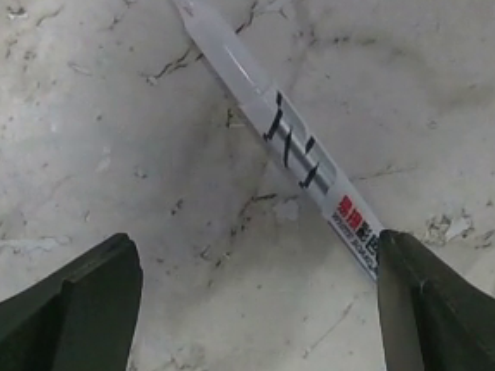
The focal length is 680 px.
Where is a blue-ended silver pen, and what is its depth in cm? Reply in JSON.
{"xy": [269, 111], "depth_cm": 15.9}
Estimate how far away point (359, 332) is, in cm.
18.4
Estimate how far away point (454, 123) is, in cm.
16.6
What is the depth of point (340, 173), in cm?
16.7
